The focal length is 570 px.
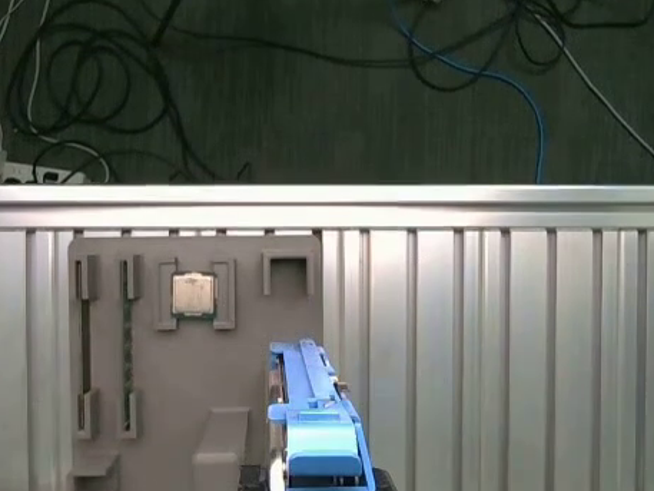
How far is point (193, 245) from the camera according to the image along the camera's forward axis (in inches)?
18.04

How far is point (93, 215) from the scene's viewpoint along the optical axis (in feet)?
1.506

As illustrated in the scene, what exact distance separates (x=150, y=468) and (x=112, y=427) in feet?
0.155

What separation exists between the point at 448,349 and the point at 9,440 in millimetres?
378

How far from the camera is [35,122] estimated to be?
49.85 inches

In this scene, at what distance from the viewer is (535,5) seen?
54.33 inches

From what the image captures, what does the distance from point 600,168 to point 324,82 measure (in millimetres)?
683

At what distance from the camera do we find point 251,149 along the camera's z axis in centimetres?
131.0

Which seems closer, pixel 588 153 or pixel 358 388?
pixel 358 388

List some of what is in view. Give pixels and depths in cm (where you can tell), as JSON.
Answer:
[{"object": "disk", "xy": [311, 384]}, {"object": "processor chip", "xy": [195, 295], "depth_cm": 44.6}]

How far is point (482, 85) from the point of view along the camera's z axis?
53.80 inches

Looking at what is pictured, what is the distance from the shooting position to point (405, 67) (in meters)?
1.350

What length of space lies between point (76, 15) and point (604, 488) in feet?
4.448

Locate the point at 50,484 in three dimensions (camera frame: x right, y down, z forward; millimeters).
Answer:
(-232, 201, 448)

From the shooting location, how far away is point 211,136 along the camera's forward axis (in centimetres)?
130.2

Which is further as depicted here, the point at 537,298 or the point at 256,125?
the point at 256,125

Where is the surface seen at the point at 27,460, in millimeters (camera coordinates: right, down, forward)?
(-251, 180, 447)

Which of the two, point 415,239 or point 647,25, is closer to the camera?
point 415,239
